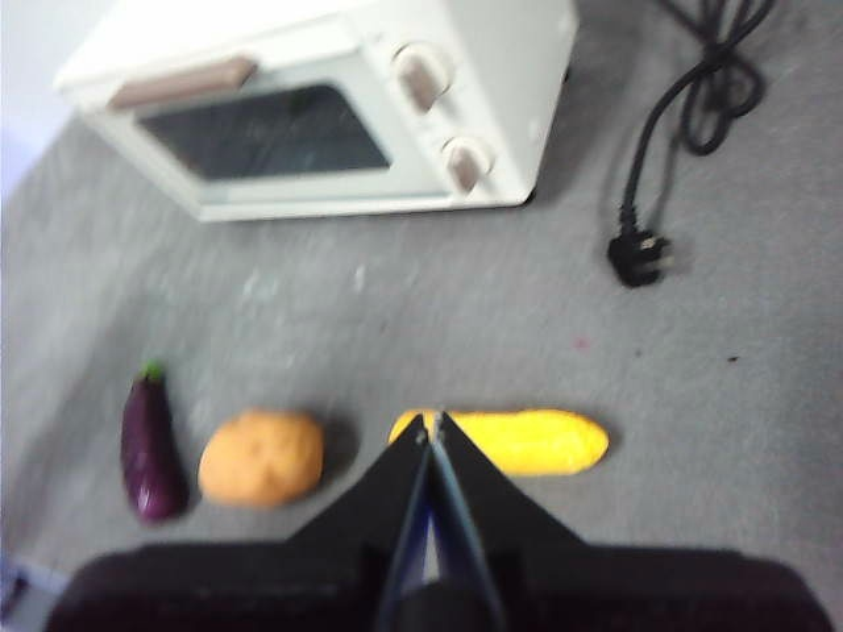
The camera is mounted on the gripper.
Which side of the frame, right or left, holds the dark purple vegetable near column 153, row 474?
left
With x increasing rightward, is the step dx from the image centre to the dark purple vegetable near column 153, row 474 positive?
no
